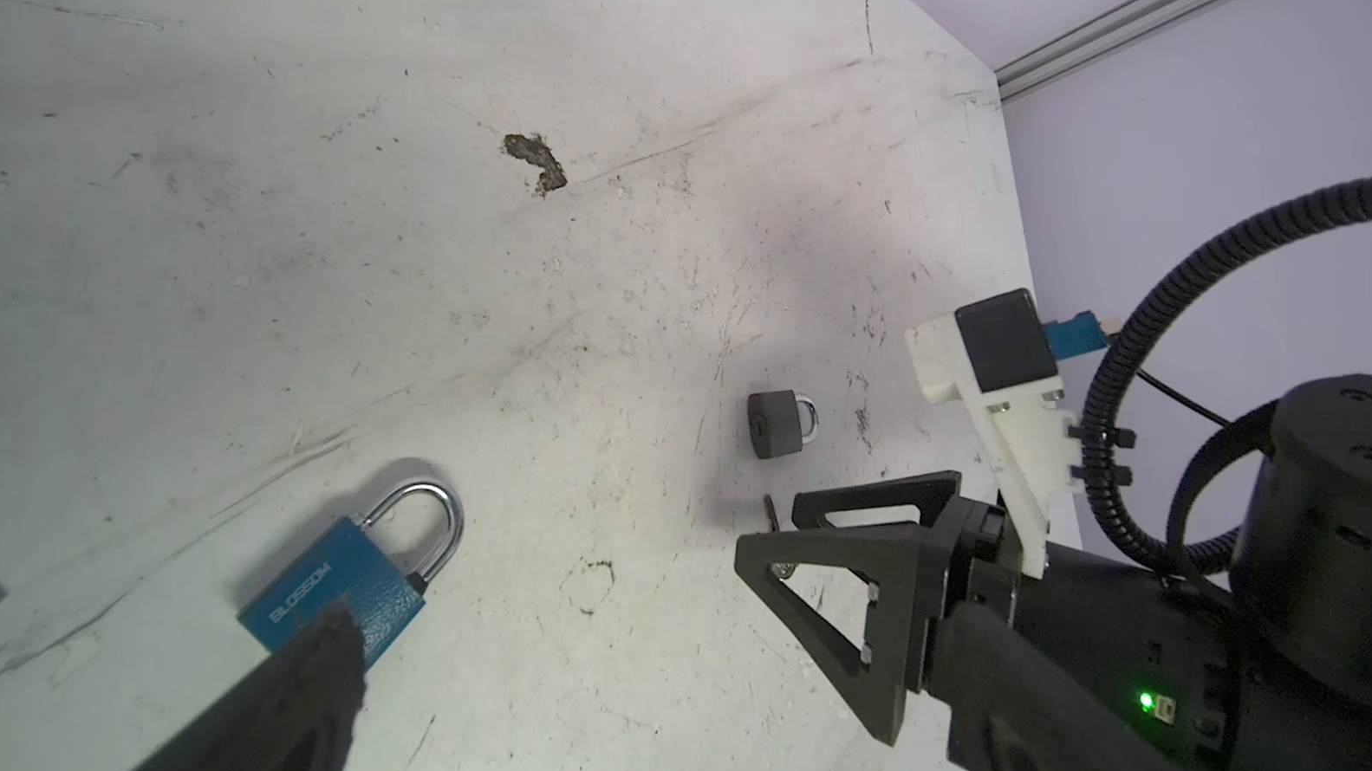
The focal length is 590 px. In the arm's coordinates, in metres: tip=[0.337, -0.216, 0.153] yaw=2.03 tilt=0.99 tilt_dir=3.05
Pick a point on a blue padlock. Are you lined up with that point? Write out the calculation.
Blue padlock: at (344, 568)
Where the gripper would land if it went straight down: (414, 589)
Offset right in the image ≈ -0.021 m
Offset up in the image ≈ 0.006 m
Image right, in the arm's axes = (cos(yaw), sin(yaw)) = (cos(2.03), sin(2.03)) = (-0.443, 0.896)
Image up, in the arm's axes = (-sin(yaw), cos(yaw)) = (-0.896, -0.443)
Move = offset right · image right + offset up · image up = -0.021 · (-0.443, 0.896) + 0.006 · (-0.896, -0.443) = (0.004, -0.021) m
Target = tip + move = (0.337, -0.216) + (0.004, -0.021) = (0.341, -0.237) m
Length of the move = √(0.004² + (-0.021)²) = 0.021 m
Lined up (within 0.02 m)? 0.021 ≥ 0.02, so no
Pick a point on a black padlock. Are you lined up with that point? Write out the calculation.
Black padlock: at (772, 410)
Where the gripper would land if it went straight down: (414, 589)
Offset right in the image ≈ 0.174 m
Offset up in the image ≈ 0.070 m
Image right, in the arm's axes = (cos(yaw), sin(yaw)) = (cos(2.03), sin(2.03)) = (-0.443, 0.896)
Image up, in the arm's axes = (-sin(yaw), cos(yaw)) = (-0.896, -0.443)
Move = offset right · image right + offset up · image up = 0.174 · (-0.443, 0.896) + 0.070 · (-0.896, -0.443) = (-0.140, 0.125) m
Target = tip + move = (0.337, -0.216) + (-0.140, 0.125) = (0.197, -0.091) m
Length of the move = √((-0.140)² + 0.125²) = 0.188 m
Lined up (within 0.02 m)? 0.188 ≥ 0.02, so no
